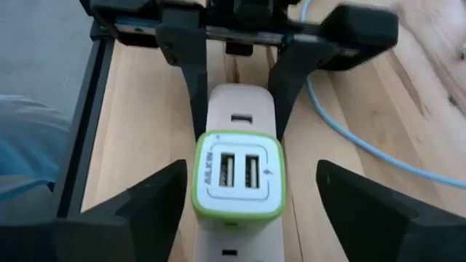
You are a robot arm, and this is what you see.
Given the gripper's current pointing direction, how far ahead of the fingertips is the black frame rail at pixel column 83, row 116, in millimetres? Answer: 77 millimetres in the pointing direction.
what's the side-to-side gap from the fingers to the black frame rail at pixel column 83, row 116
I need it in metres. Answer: That's 0.125 metres left.
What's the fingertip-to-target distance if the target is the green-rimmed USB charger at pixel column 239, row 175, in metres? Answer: The fingertips are 0.031 metres from the green-rimmed USB charger at pixel column 239, row 175.
